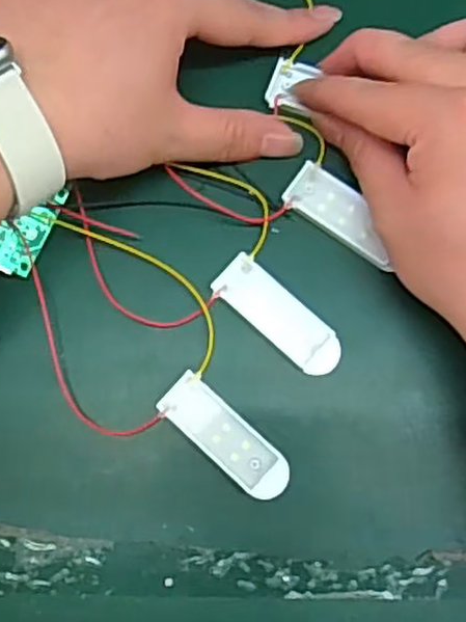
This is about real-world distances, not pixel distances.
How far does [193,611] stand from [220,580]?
0.050 ft

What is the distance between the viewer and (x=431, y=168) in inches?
10.10

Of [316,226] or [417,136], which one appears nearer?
[417,136]

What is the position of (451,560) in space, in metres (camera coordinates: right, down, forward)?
(0.083, 0.095, 0.290)

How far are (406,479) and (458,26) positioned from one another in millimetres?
176

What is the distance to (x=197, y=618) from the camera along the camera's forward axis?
0.931ft

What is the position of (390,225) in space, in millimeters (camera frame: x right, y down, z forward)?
(58, -32, 281)

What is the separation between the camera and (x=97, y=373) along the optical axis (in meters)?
0.300

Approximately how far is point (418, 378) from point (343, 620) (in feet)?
0.322

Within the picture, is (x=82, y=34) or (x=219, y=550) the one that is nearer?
(x=82, y=34)

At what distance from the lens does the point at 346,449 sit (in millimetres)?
298

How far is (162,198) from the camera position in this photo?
31.3 centimetres

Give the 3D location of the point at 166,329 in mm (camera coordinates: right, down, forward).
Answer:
(-27, 8, 301)

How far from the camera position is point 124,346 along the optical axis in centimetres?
30.1

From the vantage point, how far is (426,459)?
0.982 ft

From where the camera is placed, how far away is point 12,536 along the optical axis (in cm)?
28.9

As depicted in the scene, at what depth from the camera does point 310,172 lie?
31.4 centimetres

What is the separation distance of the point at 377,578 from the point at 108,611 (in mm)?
104

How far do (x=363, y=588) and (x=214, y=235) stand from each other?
0.151 meters

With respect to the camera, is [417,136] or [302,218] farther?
[302,218]

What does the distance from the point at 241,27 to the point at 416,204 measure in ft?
0.338
